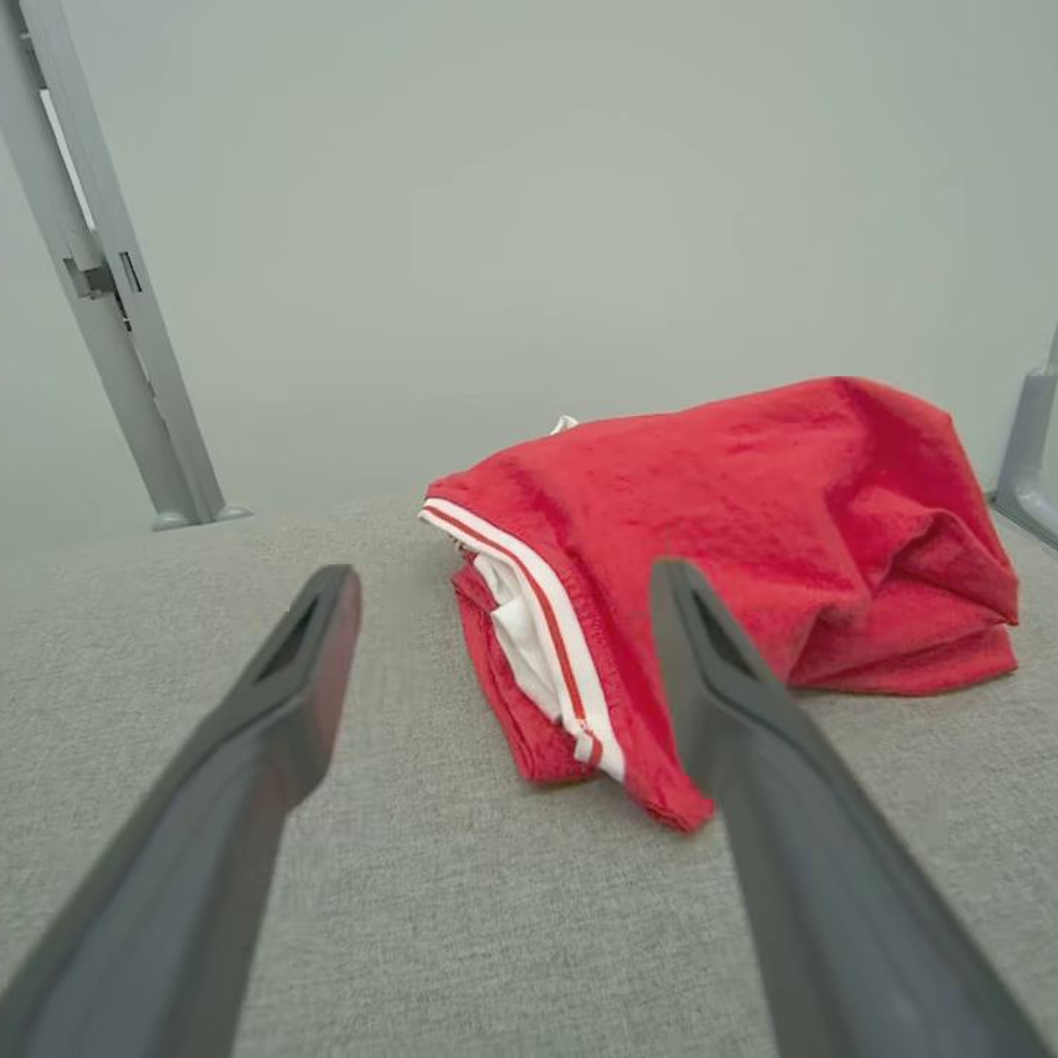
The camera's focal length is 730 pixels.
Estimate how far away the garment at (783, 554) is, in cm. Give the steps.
Real size ≈ 20.0 cm
Opposite edges: (482, 691), (970, 470)
Apparent size = √((970 − 482)² + (691 − 470)²) = 536 px
Depth = focal length × real size ÷ apparent size = 730 × 20.0 ÷ 536 = 27.2 cm
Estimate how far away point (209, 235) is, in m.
0.646
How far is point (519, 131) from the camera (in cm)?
63.1
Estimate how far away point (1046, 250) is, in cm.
74.1
